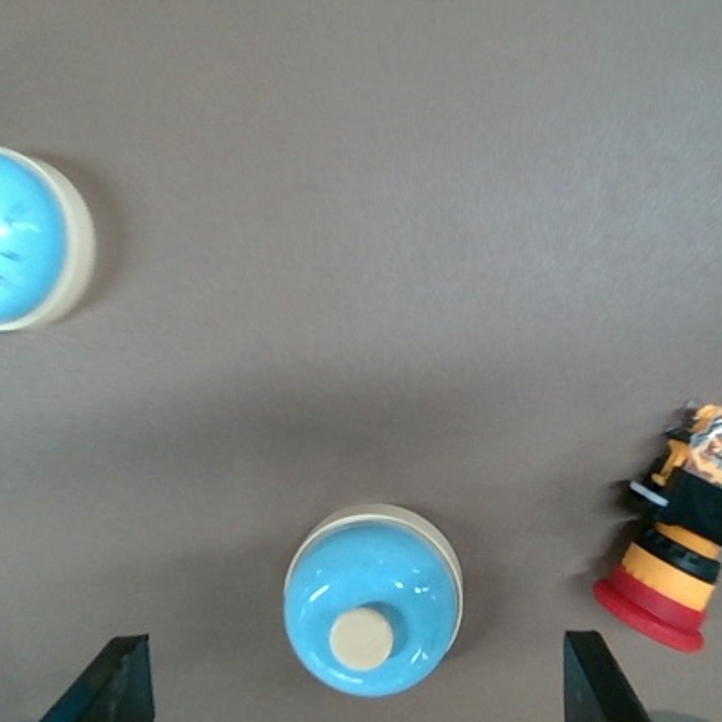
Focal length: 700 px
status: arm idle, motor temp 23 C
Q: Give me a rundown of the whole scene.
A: A plain grey-brown surface fills the view, with two round blue-topped objects with cream rims on it, one cut off at the left edge and one near the bottom middle with a cream knob on top. A black, orange and red toy-like figure lies at the right edge. Two dark gripper fingers poke in at the bottom.
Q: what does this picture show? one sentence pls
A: A wrist camera view of a grey-brown surface with two blue and cream dome-shaped objects, a colorful toy-like figure at the right, and dark gripper tips at the bottom.
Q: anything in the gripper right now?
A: No, it's empty.
Q: 9 centimetres forward along the gripper axis — would that still leave it short of the spot seen at x=699, y=519? Reply YES or NO.
A: NO
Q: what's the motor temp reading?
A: 23 C
